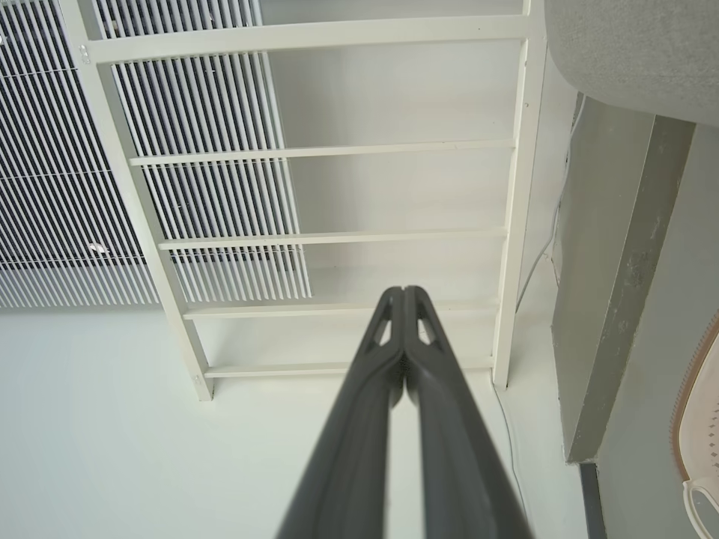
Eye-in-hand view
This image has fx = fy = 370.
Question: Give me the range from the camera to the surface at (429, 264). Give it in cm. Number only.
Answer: 111.9

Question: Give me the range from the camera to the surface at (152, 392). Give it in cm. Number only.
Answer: 115.9

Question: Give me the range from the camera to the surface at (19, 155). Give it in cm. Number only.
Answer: 103.1

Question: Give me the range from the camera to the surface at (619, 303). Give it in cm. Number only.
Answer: 69.9

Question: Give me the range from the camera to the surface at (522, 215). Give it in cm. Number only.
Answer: 77.9

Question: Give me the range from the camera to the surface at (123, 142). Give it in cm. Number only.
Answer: 82.7

